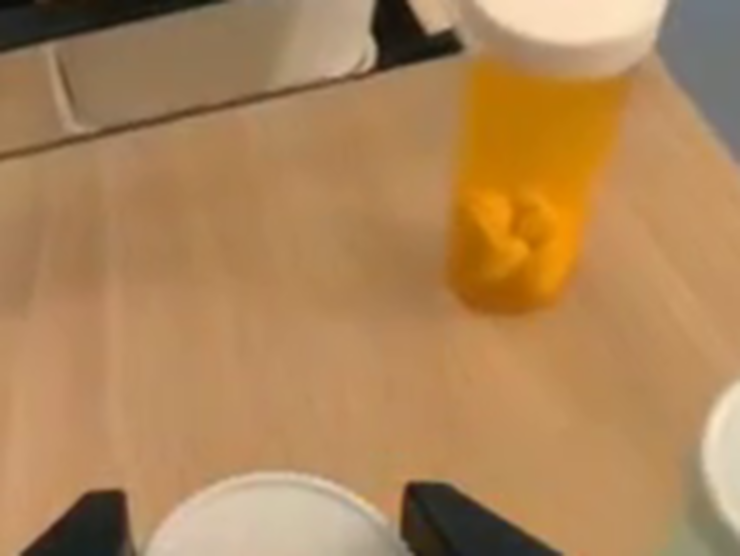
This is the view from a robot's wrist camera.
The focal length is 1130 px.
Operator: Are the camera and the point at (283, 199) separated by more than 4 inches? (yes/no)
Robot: yes
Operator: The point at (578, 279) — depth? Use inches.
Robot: 8.1
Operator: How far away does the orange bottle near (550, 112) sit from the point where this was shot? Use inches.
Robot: 6.6
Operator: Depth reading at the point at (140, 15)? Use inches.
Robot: 7.9
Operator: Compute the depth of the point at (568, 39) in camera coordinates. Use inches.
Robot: 6.2
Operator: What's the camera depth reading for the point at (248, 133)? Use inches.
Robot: 9.0
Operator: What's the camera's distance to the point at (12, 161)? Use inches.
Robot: 8.7
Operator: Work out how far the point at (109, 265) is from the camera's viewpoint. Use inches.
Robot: 8.1
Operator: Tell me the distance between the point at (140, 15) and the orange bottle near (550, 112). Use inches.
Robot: 3.1
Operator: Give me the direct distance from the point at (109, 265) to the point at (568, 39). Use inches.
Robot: 3.6
